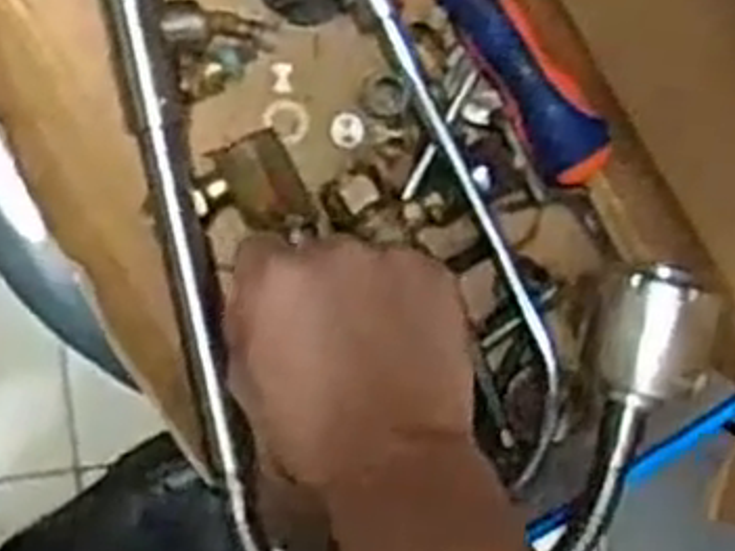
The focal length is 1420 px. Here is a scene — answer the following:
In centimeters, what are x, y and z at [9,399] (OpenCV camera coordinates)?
(-26.2, 9.0, 105.5)

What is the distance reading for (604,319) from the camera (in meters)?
0.56

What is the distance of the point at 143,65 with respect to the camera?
21.80 inches

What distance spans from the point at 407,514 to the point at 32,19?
0.830ft

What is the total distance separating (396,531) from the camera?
0.47 metres

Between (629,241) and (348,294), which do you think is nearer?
(348,294)

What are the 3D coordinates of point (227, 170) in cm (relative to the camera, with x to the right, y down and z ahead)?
(-5.8, -4.3, 58.7)

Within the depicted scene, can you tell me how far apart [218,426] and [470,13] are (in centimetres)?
19.5

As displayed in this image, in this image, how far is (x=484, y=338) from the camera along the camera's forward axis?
61.7cm

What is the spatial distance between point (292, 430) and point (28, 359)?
58.8cm

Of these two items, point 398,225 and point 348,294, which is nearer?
point 348,294

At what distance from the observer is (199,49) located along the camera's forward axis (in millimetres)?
589

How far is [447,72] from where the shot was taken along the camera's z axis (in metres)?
0.59

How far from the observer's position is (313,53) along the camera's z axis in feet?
1.99

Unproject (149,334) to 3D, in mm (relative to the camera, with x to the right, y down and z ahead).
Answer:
(-85, 23, 563)

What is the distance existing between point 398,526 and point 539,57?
0.685ft

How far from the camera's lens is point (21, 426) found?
106.0cm

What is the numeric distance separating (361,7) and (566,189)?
11.6 centimetres

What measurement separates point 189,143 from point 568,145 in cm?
16.0

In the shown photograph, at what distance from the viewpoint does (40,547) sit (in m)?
1.03
